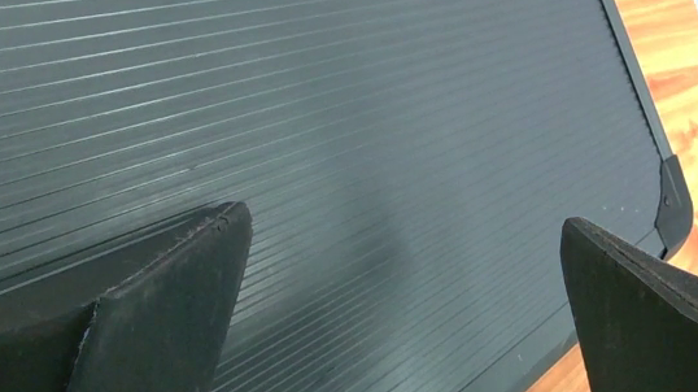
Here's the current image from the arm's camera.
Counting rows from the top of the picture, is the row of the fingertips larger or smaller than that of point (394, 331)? Smaller.
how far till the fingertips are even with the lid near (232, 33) About 0.048 m.
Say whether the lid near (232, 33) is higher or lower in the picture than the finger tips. Higher.
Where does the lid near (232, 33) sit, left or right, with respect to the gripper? Left.
